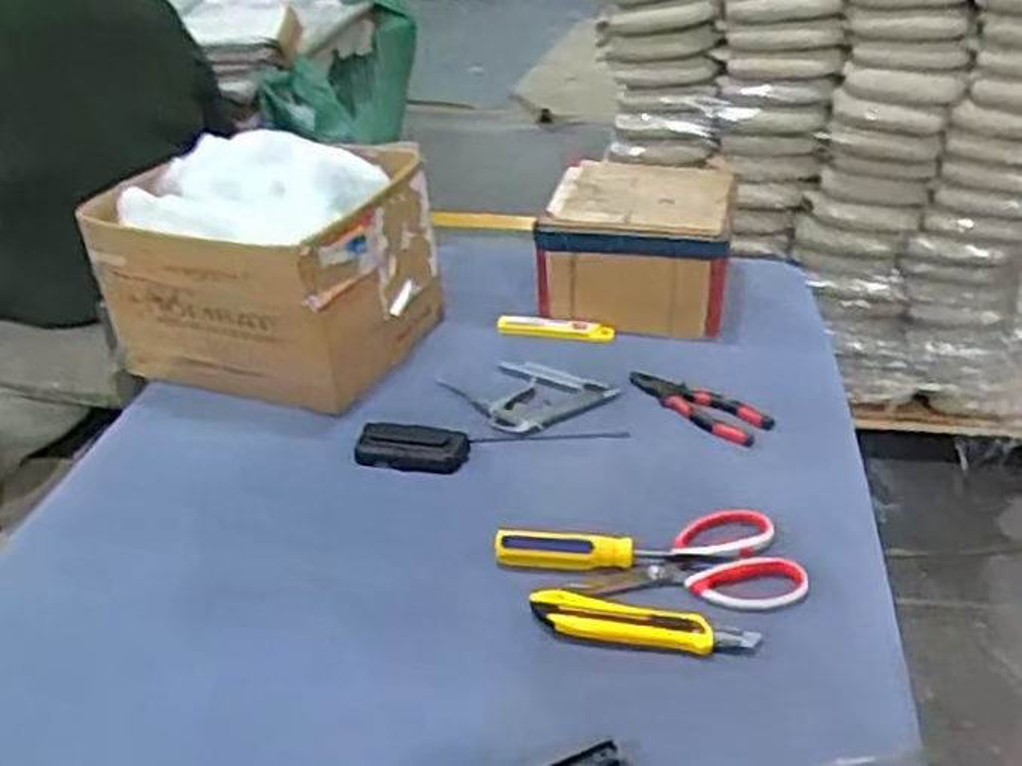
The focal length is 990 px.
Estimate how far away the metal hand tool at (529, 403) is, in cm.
104.5
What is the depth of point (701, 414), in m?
1.001
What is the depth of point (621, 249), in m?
1.123
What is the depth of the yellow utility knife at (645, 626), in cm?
75.9
